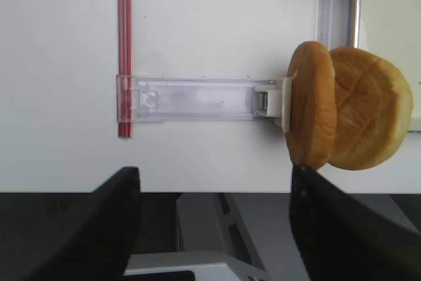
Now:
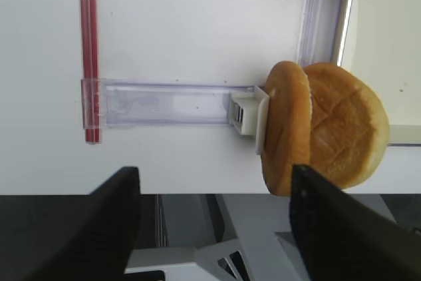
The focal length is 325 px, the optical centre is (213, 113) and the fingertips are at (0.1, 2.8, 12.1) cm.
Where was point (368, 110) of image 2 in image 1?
[389, 77]
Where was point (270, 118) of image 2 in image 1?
[294, 97]
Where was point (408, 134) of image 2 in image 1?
out of view
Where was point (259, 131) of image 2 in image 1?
[284, 108]
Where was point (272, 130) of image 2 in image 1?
[297, 106]
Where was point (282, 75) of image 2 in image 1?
[302, 51]
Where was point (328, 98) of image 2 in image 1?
[348, 76]
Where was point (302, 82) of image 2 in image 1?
[323, 51]
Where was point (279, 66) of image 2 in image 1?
[299, 47]
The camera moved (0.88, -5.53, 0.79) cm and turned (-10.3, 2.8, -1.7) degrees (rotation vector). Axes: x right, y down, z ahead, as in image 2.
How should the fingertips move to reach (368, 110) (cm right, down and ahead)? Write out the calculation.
Same point in image 1: (389, 77)
Lens distortion: small
With the camera's turn undone = (389, 77) rotated by (10.3, -2.8, 1.7) degrees = (377, 23)
Parallax in y = 23 − 110 = -87 px
Pixels from centre = 23 − 113 = -90 px
Depth = (focal length × move down − pixels from centre × move ahead) ÷ parallax = (325 × (-5.53) − (-90) × 0.79) ÷ (-87) = (-1797.25 − (-71.1)) ÷ (-87) = -1726.15 ÷ (-87) = 19.8 cm
Right of the camera = (x − centre x) × depth ÷ focal length = (368 − 213) × 19.8 ÷ 325 = 9.4 cm
Down from the camera = (y − centre y) × depth ÷ focal length = (110 − 113) × 19.8 ÷ 325 = -0.2 cm
From the fingertips = (right, down, depth) − fingertips = (9.4, -0.2, 19.8) − (0.1, 2.8, 12.1) = (9.3, -3.0, 7.7) cm
Between the fingers? no
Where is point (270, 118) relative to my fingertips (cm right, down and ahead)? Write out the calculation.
Same point in image 1: (294, 97)
Lens distortion: small
With the camera's turn undone = (294, 97) rotated by (10.3, -2.8, 1.7) degrees = (280, 40)
Parallax in y = 40 − 118 = -78 px
Pixels from centre = 40 − 113 = -73 px
Depth = (focal length × move down − pixels from centre × move ahead) ÷ parallax = (325 × (-5.53) − (-73) × 0.79) ÷ (-78) = (-1797.25 − (-57.67)) ÷ (-78) = -1739.58 ÷ (-78) = 22.3 cm
Right of the camera = (x − centre x) × depth ÷ focal length = (270 − 213) × 22.3 ÷ 325 = 3.9 cm
Down from the camera = (y − centre y) × depth ÷ focal length = (118 − 113) × 22.3 ÷ 325 = 0.3 cm
From the fingertips = (right, down, depth) − fingertips = (3.9, 0.3, 22.3) − (0.1, 2.8, 12.1) = (3.8, -2.5, 10.2) cm
Between the fingers? no
